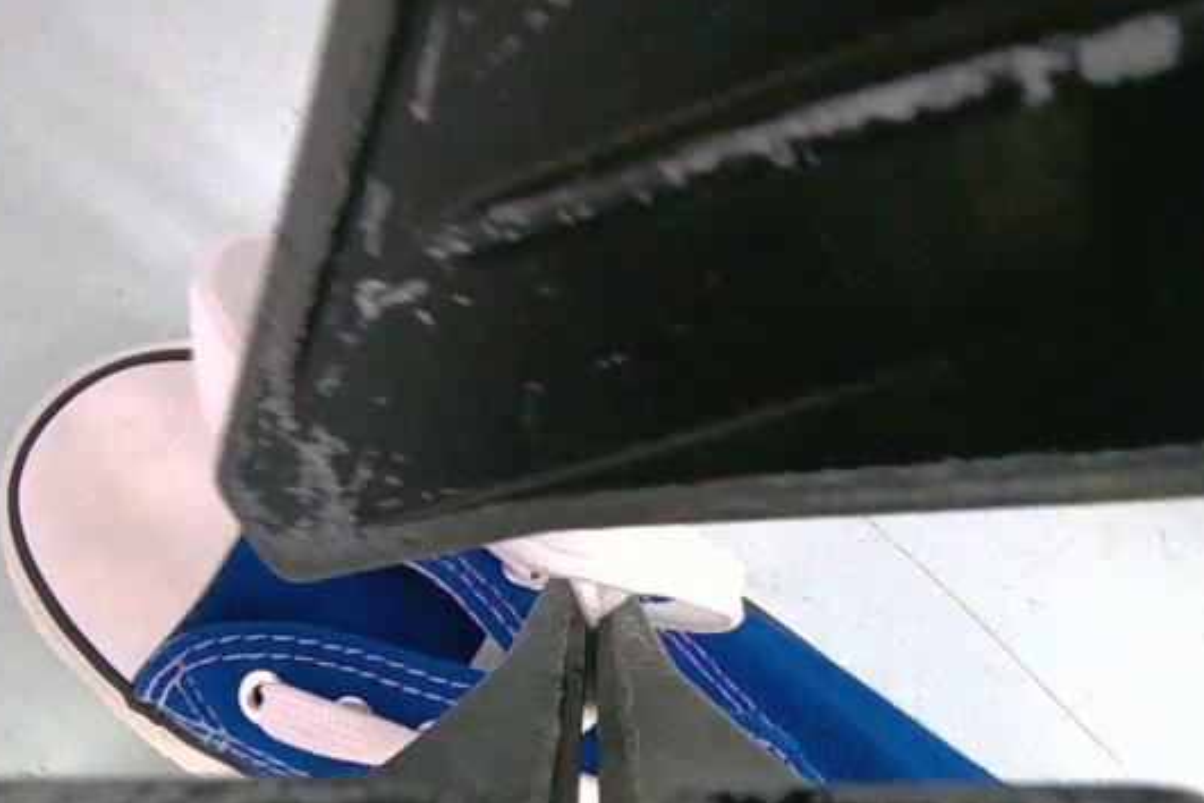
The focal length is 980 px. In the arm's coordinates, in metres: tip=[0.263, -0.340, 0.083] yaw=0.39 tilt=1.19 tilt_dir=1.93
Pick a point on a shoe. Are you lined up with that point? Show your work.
Shoe: at (280, 679)
Going straight down, the gripper lands at: (593, 605)
Offset right in the picture ≈ -0.052 m
Offset up in the picture ≈ -0.009 m
Picture right, in the arm's axes = (cos(yaw), sin(yaw)) = (cos(0.39), sin(0.39)) = (0.925, 0.380)
Picture up, in the arm's axes = (-sin(yaw), cos(yaw)) = (-0.380, 0.925)
Move = offset right × picture right + offset up × picture up = -0.052 × (0.925, 0.380) + (-0.009) × (-0.380, 0.925) = (-0.045, -0.028) m
Goal = tip + move = (0.263, -0.340) + (-0.045, -0.028) = (0.218, -0.368) m
Distance to move = √((-0.045)² + (-0.028)²) = 0.053 m
Lined up (within 0.02 m)? 0.053 ≥ 0.02, so no
